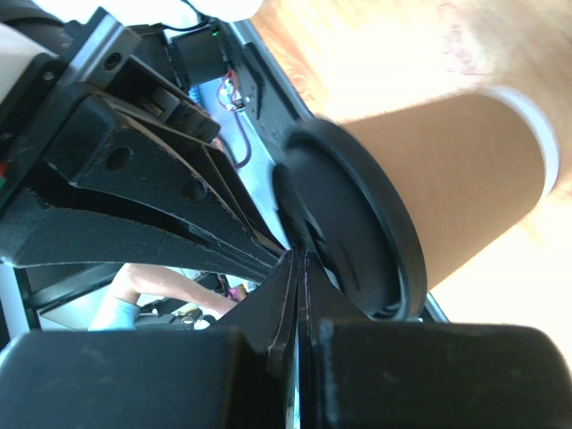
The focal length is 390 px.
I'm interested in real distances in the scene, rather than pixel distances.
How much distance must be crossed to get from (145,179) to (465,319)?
24.3 centimetres

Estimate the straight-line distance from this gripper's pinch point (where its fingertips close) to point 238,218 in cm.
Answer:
2.7

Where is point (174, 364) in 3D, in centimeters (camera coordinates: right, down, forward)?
(-0.9, 1.3, 3.2)

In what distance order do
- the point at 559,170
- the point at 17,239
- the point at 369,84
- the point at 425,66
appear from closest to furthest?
the point at 17,239
the point at 559,170
the point at 425,66
the point at 369,84

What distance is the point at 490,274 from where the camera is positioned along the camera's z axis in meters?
0.225

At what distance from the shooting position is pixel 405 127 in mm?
126

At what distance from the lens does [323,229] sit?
0.382ft

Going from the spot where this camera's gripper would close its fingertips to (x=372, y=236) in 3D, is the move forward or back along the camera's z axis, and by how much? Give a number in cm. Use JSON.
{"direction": "back", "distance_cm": 3.5}

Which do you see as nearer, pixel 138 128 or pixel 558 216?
pixel 138 128

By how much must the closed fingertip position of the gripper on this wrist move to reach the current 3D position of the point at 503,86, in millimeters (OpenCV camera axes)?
(92, -73, 16)

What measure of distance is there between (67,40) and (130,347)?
142 mm

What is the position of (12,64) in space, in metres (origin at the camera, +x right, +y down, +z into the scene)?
(-0.066, -0.037, 0.095)

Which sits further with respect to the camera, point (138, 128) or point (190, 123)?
point (190, 123)

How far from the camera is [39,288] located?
154.28 inches

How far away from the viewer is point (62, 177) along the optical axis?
109 mm

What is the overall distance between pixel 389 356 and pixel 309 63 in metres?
0.322

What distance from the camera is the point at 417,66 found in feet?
0.686

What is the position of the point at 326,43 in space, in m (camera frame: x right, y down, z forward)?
(0.030, -0.127, 0.284)

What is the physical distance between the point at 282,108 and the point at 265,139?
0.300ft

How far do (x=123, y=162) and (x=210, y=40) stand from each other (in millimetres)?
415

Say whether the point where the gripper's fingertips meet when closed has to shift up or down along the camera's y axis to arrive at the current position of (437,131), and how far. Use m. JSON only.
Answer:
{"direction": "up", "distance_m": 0.044}

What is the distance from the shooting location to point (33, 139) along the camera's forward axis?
0.099 metres

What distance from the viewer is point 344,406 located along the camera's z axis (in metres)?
0.030

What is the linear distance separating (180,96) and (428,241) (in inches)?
4.36

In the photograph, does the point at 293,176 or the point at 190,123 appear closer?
the point at 293,176

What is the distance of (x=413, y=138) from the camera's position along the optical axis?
12.3 centimetres

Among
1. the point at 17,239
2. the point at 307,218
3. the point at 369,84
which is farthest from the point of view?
the point at 369,84
